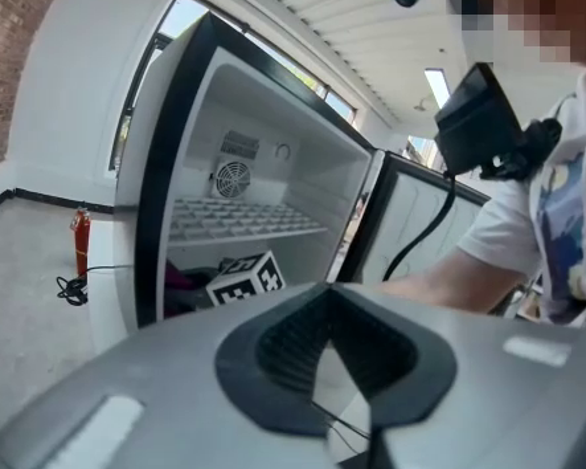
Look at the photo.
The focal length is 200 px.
> Guess how far point (230, 288) is from the lens.
24.0 cm
> Guess how far point (386, 255) is from the lens.
43.2 cm
> Guess how far point (314, 41) is from the lens.
184.3 cm
